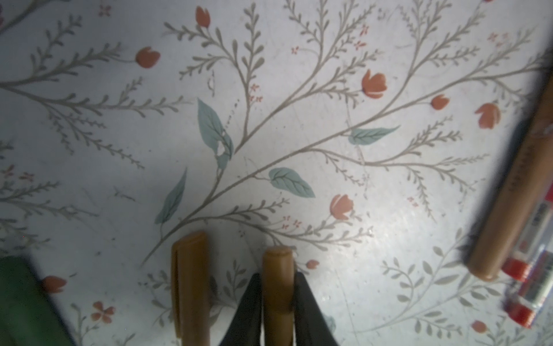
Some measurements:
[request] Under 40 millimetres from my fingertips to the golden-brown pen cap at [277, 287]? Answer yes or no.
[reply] yes
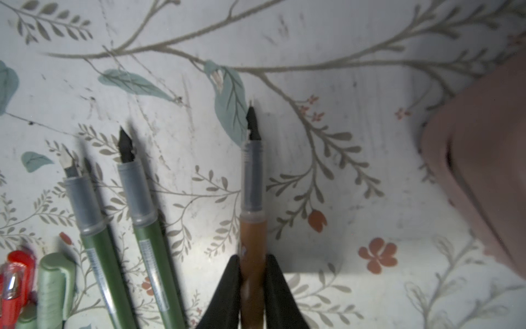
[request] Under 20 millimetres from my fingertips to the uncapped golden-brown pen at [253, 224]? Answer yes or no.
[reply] no
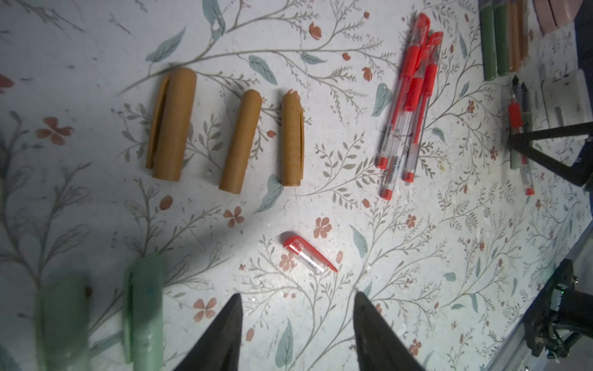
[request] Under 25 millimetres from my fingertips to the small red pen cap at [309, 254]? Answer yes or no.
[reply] no
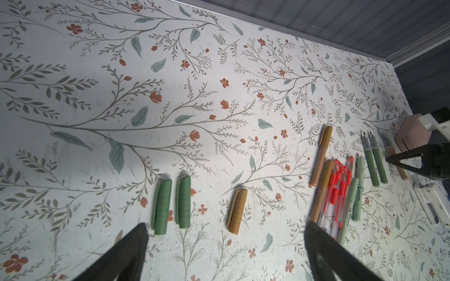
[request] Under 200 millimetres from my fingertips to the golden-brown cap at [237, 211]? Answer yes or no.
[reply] yes
